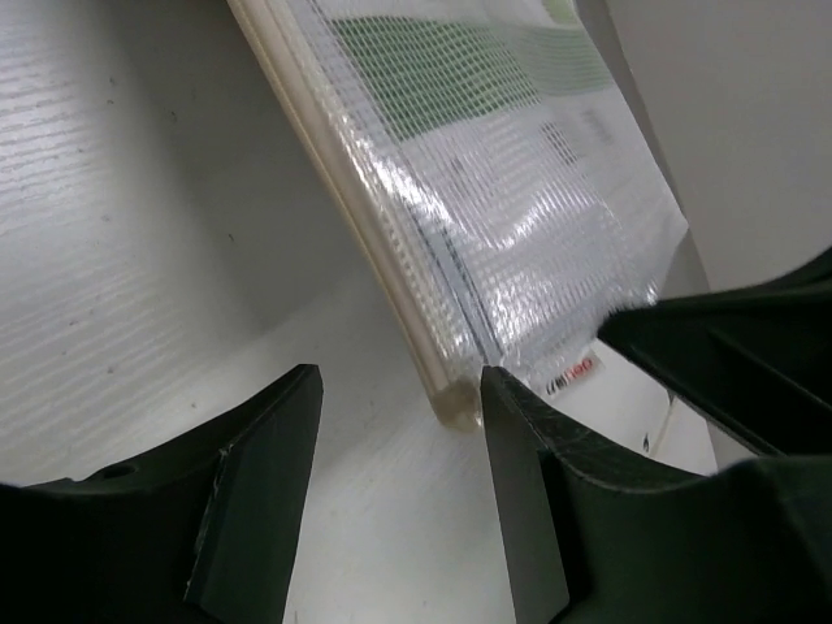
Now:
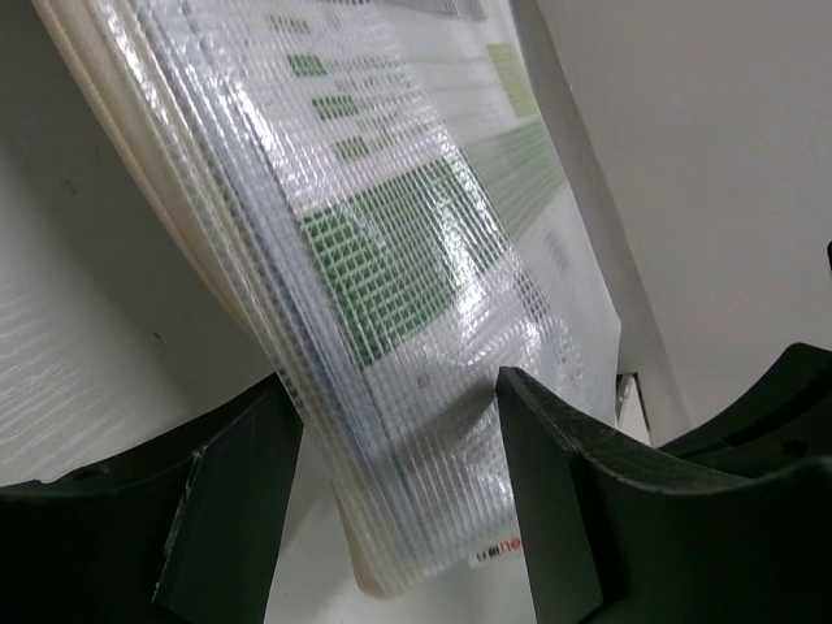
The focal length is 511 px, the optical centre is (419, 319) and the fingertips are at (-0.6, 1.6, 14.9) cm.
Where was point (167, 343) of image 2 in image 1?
[238, 243]
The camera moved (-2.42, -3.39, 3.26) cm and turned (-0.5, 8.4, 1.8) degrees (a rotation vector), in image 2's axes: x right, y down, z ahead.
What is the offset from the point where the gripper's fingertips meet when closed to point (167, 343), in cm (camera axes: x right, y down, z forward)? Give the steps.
In image 1: (238, 243)
Lens distortion: small
With the camera's turn undone = (238, 243) rotated by (0.5, -8.4, -1.8) degrees = (145, 241)
Shift in y = 241 − 343 = -102 px
Pixels from centre = 241 − 319 = -78 px
Depth = (focal length × move down − pixels from centre × move ahead) ÷ shift = (511 × (-3.39) − (-78) × 3.26) ÷ (-102) = (-1732.29 − (-254.28)) ÷ (-102) = -1478.01 ÷ (-102) = 14.5 cm
Right of the camera = (x − centre x) × depth ÷ focal length = (167 − 419) × 14.5 ÷ 511 = -7.2 cm
Down from the camera = (y − centre y) × depth ÷ focal length = (343 − 319) × 14.5 ÷ 511 = 0.7 cm
From the fingertips = (right, down, depth) − fingertips = (-7.2, 0.7, 14.5) − (-0.6, 1.6, 14.9) = (-6.6, -0.9, -0.4) cm
Would closing now pinch that exact spot? no
